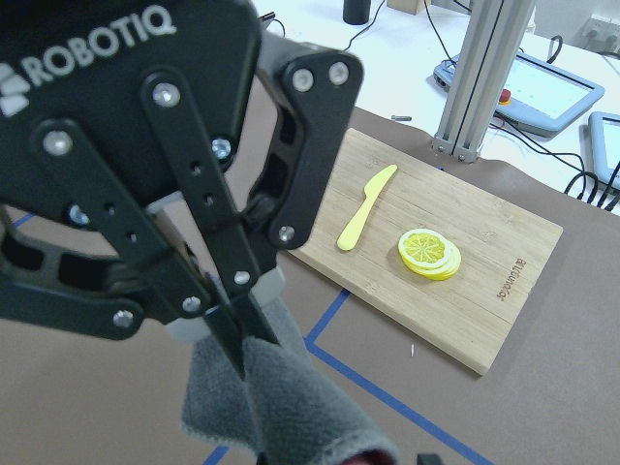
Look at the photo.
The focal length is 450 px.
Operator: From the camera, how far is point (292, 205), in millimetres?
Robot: 143
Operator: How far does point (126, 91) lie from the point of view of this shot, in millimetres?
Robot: 106
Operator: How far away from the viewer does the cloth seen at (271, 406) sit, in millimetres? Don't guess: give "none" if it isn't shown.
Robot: 151
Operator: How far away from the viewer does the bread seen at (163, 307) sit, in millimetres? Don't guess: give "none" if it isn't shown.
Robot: none
